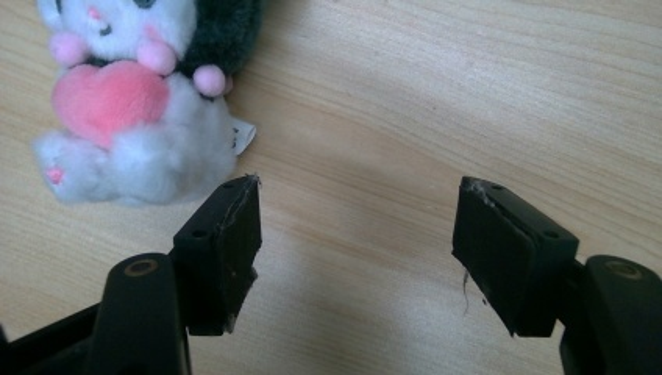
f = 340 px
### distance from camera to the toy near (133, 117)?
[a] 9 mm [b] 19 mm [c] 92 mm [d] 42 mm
c

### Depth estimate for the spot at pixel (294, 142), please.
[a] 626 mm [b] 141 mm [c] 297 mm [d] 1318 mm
b

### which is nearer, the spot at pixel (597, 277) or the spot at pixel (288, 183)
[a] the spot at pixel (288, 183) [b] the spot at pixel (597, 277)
b

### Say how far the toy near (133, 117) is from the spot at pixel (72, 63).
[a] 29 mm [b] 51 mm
a

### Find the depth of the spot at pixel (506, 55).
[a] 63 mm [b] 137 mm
b

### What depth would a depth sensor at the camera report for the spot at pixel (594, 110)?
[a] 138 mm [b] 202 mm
a

